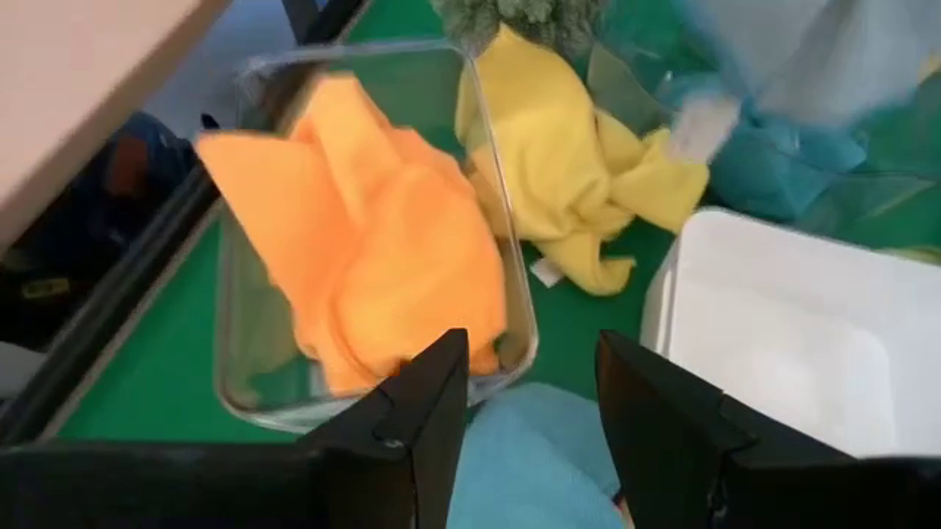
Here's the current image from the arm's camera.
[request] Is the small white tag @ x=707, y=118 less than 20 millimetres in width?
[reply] No
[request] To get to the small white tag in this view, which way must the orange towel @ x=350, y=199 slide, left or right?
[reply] Right
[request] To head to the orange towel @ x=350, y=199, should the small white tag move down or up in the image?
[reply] Down
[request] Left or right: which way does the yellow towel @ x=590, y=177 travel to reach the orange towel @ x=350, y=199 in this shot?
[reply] Left
